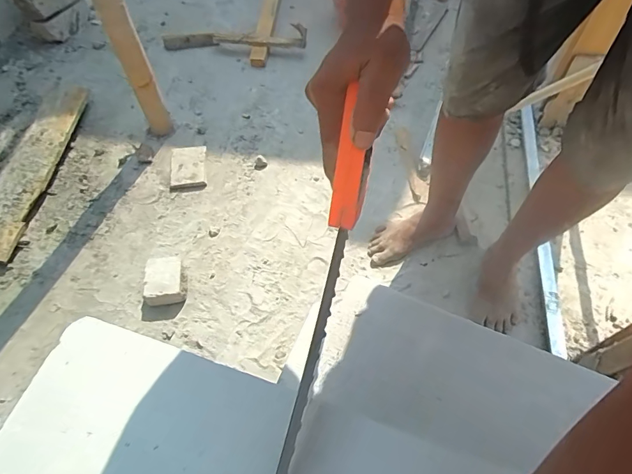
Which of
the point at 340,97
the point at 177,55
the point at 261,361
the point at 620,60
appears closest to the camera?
the point at 340,97

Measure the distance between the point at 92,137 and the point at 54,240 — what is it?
14.19 inches

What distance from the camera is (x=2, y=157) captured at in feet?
4.238

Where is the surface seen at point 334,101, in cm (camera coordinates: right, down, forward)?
(1.5, -10.7, 32.8)

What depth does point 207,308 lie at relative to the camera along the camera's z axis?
100.3cm

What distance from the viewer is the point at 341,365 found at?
0.487 metres

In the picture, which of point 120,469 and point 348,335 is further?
point 348,335

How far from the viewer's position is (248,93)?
138.5cm

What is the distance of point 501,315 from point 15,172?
138.8 centimetres

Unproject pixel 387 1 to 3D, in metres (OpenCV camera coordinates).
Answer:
(0.055, -0.182, 0.319)

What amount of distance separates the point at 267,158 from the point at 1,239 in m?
0.747

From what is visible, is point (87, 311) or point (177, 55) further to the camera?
point (177, 55)

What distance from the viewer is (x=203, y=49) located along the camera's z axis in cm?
151.2

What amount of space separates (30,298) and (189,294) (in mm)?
412

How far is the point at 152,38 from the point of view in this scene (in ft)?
5.132

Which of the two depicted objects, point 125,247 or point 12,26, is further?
point 12,26

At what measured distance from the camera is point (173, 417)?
387 mm

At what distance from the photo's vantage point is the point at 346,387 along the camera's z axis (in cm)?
47.5

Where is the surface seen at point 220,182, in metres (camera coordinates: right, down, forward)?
(-0.275, -0.157, 1.193)

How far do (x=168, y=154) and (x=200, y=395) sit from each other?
99.9 cm

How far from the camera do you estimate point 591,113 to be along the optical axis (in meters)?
0.556

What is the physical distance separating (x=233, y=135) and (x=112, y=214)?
42.3cm

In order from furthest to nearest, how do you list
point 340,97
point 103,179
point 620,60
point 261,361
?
point 103,179
point 261,361
point 620,60
point 340,97
